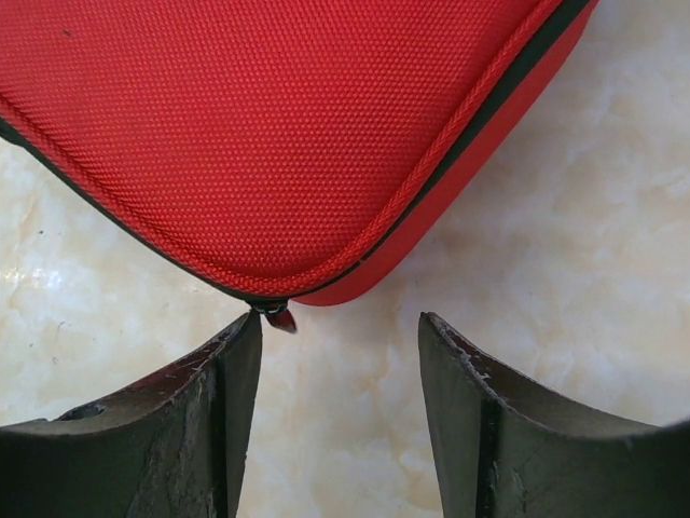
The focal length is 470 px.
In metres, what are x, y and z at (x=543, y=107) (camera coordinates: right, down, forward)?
(0.097, -0.074, 0.224)

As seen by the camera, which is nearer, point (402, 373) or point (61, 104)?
point (61, 104)

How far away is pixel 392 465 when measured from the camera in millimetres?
204

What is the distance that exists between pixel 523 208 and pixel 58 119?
18.6cm

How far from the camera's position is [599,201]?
8.40 inches

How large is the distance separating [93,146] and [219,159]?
0.04 m

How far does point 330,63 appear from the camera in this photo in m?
0.12

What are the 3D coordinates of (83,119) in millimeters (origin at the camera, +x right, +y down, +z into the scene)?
(-72, -39, 129)

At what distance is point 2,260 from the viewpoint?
245 millimetres

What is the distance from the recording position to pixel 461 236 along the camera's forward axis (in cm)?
21.8

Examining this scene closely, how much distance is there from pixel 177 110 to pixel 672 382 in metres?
0.22

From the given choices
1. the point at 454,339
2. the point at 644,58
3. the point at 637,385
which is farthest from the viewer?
the point at 644,58

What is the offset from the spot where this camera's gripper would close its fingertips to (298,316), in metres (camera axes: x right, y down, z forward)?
(-0.020, 0.006, 0.072)

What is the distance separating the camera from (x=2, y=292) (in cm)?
24.1

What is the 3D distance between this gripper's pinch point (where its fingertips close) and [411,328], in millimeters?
73

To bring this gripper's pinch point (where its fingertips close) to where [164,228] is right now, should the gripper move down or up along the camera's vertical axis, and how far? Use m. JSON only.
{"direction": "up", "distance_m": 0.030}

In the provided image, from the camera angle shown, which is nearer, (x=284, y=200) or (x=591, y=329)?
(x=284, y=200)

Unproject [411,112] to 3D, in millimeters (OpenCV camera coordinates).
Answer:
(17, -38, 122)

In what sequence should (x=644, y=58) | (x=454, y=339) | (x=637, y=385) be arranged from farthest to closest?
(x=644, y=58)
(x=637, y=385)
(x=454, y=339)

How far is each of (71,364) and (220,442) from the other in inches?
6.62

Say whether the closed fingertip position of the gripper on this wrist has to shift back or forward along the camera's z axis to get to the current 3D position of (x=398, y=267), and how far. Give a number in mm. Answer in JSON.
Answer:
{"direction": "forward", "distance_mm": 71}

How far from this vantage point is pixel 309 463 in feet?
0.68

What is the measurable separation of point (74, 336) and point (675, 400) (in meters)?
0.28

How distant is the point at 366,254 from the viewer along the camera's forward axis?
0.411 ft

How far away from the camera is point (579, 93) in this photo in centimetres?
22.3

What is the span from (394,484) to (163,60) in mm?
185

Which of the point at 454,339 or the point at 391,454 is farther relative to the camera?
the point at 391,454
